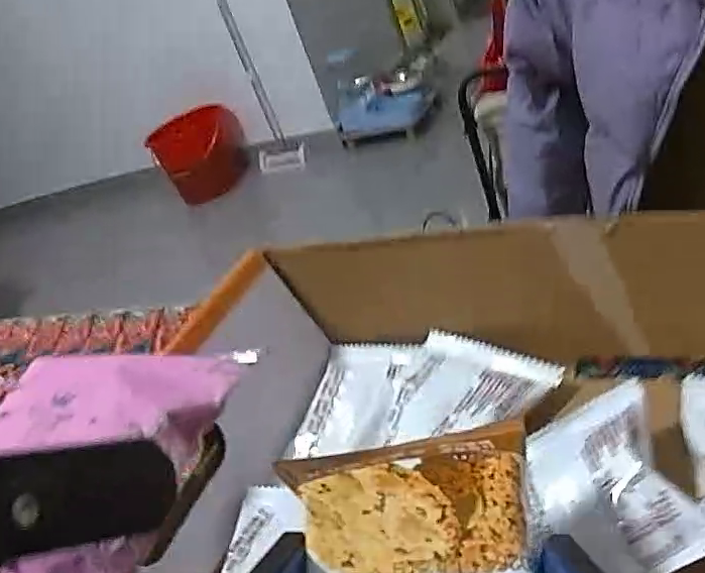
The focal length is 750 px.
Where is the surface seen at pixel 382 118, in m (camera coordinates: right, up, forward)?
(0.099, 0.592, 2.602)

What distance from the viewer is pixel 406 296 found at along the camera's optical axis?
318 mm

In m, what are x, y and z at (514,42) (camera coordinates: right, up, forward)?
(0.210, 0.331, 0.956)

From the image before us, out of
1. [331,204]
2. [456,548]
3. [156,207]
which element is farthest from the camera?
[156,207]

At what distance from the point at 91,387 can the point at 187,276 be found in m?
2.23

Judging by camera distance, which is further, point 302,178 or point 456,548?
point 302,178

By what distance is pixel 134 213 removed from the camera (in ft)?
9.76

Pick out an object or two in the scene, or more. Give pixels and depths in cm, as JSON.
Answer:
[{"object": "pink packet", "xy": [102, 397], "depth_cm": 16.1}]

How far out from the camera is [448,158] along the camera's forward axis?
7.804 feet

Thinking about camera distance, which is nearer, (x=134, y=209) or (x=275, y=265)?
(x=275, y=265)

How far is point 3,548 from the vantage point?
0.325ft

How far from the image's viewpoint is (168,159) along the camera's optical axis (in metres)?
2.74

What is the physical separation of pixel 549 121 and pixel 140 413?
0.94m

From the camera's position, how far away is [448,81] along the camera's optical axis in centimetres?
299.7

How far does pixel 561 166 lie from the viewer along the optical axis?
1.03 metres

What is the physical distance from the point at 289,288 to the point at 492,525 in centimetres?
22.6

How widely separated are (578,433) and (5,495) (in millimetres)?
180

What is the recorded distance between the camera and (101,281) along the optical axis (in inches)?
100.93
